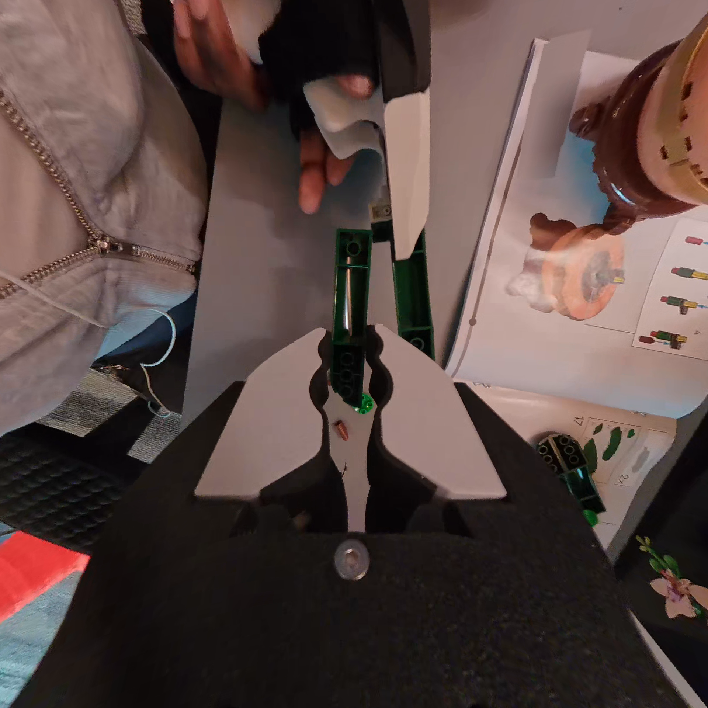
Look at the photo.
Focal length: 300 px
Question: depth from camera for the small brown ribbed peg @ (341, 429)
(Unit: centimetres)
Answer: 22.1 centimetres

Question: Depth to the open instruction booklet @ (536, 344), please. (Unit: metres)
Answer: 0.200 metres

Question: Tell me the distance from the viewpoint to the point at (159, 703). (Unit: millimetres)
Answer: 36 millimetres

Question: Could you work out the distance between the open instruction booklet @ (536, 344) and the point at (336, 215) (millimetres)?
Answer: 158 millimetres

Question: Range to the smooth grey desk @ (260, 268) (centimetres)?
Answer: 19.9 centimetres

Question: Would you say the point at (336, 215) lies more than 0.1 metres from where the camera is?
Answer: Yes

